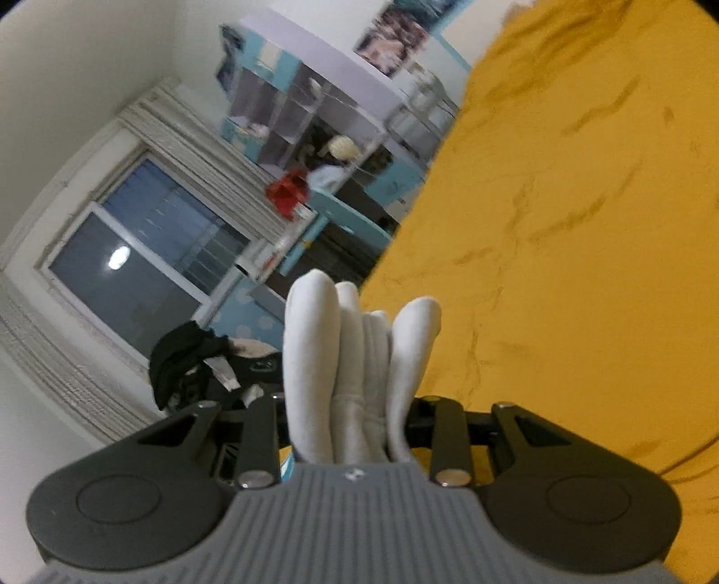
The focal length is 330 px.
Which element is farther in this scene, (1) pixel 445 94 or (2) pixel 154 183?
(2) pixel 154 183

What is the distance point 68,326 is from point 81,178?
1398 mm

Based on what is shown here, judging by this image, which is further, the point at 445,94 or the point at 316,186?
the point at 316,186

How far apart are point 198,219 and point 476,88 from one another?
8.327 feet

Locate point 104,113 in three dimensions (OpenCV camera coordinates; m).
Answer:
(-2.444, -1.823, 2.189)

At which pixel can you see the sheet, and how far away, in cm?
(562,225), 41.1 cm

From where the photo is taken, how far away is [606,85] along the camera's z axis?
1.627 feet

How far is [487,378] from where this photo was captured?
359 millimetres

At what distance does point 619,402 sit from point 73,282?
3.419m

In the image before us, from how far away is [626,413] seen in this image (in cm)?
19.4

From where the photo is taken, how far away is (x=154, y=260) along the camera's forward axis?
255.5 cm

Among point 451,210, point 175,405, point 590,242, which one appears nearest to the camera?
point 590,242

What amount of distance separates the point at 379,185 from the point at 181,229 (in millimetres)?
1881

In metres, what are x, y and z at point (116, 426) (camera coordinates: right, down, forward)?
(-1.979, 1.029, 2.109)

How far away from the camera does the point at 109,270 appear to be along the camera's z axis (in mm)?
2384

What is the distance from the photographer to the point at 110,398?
2153 mm

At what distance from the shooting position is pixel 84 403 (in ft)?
6.662

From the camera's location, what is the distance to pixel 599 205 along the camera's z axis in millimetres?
363

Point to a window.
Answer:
(135, 270)

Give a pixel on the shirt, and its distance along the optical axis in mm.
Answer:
[554, 269], 374 mm
